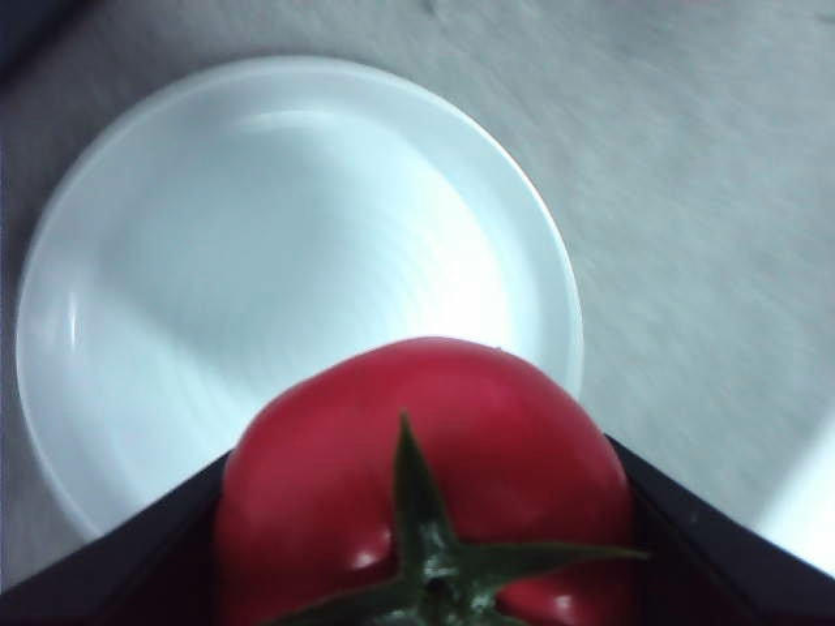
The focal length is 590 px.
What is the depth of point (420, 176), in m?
0.217
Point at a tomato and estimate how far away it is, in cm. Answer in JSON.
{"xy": [526, 470], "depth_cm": 8.9}
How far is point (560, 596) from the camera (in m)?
0.084
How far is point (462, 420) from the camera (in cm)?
9.4
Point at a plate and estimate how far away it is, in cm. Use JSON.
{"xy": [285, 215], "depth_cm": 20.8}
